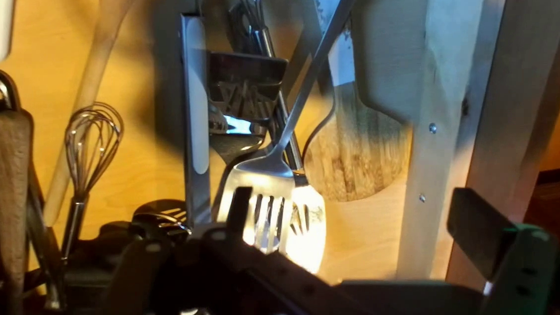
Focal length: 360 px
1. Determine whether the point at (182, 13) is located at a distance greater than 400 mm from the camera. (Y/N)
N
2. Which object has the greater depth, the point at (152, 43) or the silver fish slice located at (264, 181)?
the silver fish slice located at (264, 181)
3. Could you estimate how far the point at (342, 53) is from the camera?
304 mm
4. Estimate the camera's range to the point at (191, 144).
290 mm
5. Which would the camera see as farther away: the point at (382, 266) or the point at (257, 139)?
the point at (382, 266)
